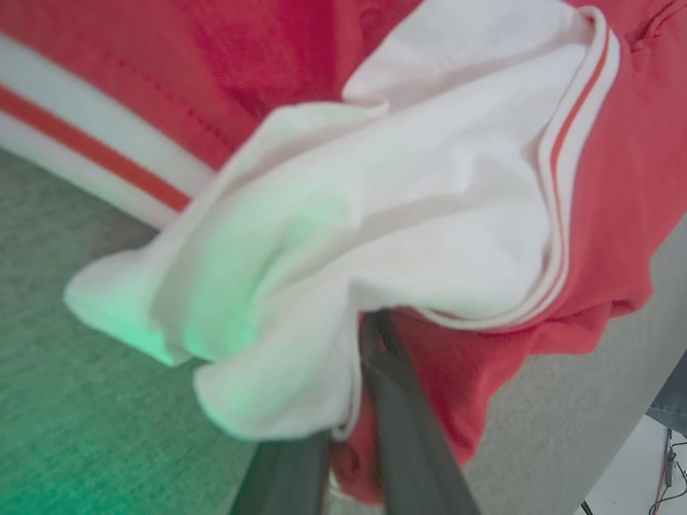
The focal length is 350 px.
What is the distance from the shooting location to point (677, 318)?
248 mm

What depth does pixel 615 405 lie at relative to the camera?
0.664 feet

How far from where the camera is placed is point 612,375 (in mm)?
189

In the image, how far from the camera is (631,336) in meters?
0.20

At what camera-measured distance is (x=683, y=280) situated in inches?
9.24

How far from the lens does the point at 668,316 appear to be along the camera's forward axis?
0.23m

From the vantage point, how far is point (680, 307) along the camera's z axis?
0.805 ft
